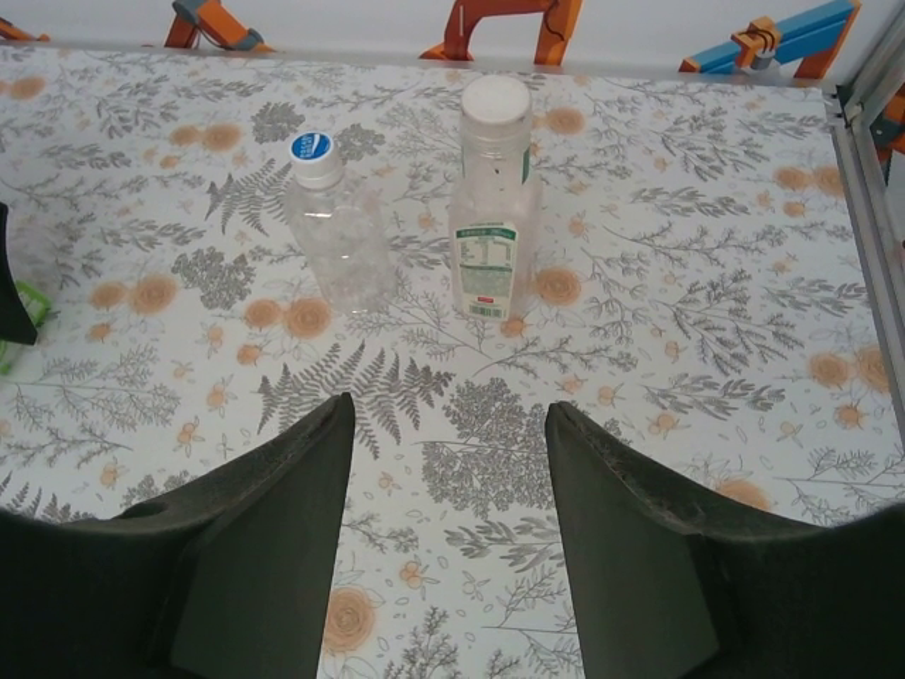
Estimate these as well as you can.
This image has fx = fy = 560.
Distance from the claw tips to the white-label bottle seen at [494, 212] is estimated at 8.9 inches.
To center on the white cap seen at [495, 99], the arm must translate right.
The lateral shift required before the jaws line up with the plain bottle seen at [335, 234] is 3.2 inches left.
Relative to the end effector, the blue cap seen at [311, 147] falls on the left.
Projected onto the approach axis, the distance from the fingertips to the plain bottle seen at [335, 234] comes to 8.7 inches.
